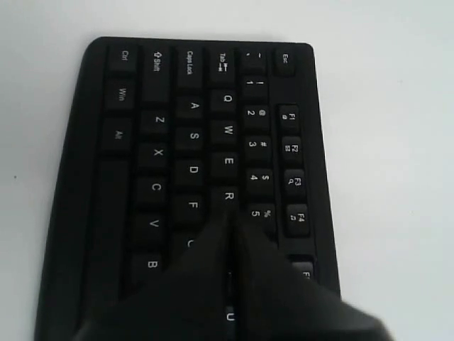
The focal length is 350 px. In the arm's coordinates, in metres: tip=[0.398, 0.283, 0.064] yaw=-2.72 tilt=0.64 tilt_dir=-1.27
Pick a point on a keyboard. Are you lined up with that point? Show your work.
Keyboard: pixel (156, 142)
Going straight down, the gripper lands at: (217, 254)
Error right in the image ≈ -0.033 m
Error up in the image ≈ 0.058 m
Image right, in the arm's axes = (cos(yaw), sin(yaw)) = (cos(-2.72), sin(-2.72)) = (-0.912, -0.409)
Image up, in the arm's axes = (-sin(yaw), cos(yaw)) = (0.409, -0.912)
Move = error right × image right + error up × image up = -0.033 × (-0.912, -0.409) + 0.058 × (0.409, -0.912) = (0.054, -0.039) m
Target = tip + move = (0.398, 0.283) + (0.054, -0.039) = (0.452, 0.244) m
Length of the move = √(0.054² + (-0.039)²) = 0.067 m
Lined up (within 0.02 m)? 0.067 ≥ 0.02, so no
